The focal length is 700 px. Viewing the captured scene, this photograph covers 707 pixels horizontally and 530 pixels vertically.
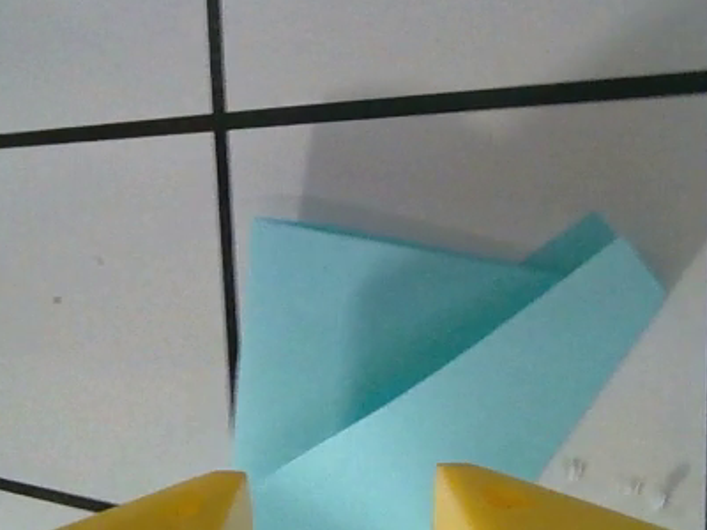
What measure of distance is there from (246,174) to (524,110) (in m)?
0.061

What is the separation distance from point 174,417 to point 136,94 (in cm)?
8.0

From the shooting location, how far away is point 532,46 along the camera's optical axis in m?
0.128

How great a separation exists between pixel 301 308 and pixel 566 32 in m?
0.077

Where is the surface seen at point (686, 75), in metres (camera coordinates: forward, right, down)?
(0.119, 0.056, -0.032)

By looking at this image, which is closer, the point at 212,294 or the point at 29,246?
the point at 212,294

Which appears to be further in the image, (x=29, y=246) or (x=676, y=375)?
(x=29, y=246)

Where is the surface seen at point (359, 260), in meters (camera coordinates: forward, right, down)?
(0.147, 0.001, -0.001)

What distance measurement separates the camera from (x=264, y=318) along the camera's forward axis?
0.519 ft

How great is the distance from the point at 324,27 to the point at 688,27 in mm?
68

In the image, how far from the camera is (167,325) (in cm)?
17.0

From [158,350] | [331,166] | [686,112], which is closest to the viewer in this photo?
[686,112]

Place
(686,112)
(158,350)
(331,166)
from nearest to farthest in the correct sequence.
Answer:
(686,112), (331,166), (158,350)

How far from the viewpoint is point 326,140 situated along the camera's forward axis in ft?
0.480

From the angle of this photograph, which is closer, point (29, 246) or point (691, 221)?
point (691, 221)

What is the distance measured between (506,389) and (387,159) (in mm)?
51

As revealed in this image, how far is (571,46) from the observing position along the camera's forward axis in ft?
0.410

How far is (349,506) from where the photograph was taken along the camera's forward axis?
0.149m

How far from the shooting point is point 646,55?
121 mm

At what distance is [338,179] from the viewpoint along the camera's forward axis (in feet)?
0.480

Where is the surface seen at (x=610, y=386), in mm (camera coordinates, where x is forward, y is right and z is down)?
(131, 47, 22)

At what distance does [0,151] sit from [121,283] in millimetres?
53

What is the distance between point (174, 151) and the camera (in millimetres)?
162
